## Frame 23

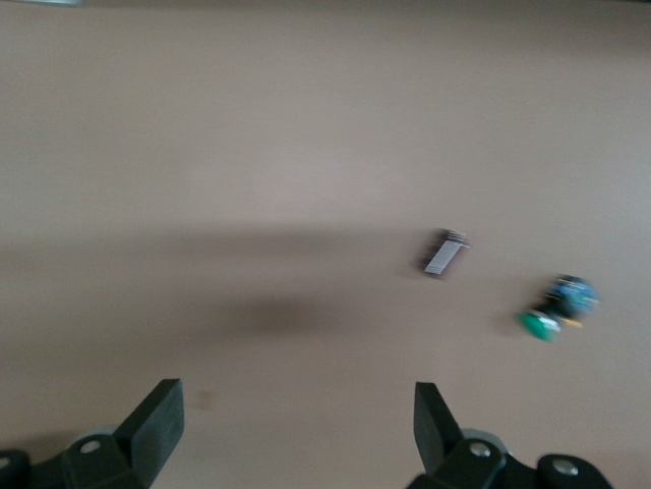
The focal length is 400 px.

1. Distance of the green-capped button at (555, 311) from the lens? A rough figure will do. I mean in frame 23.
Somewhere near 44 cm.
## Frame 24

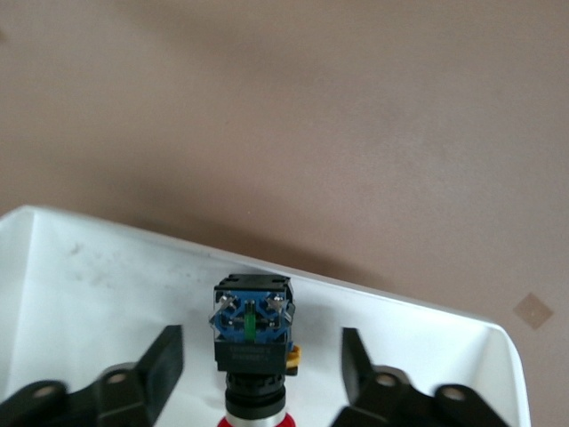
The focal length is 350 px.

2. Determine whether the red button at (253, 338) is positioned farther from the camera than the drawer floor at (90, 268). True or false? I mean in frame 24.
false
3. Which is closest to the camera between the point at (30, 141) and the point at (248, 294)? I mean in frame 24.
The nearer one is the point at (248, 294).
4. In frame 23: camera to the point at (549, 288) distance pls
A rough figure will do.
Around 46 cm.
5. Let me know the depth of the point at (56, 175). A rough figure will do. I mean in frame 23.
The point at (56, 175) sits about 41 cm away.
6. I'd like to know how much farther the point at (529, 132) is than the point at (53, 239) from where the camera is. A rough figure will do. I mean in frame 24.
9 cm behind.
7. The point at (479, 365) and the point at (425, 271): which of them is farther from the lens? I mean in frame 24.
The point at (425, 271).
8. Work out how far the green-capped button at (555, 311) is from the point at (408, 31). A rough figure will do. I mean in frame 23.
I get 35 cm.
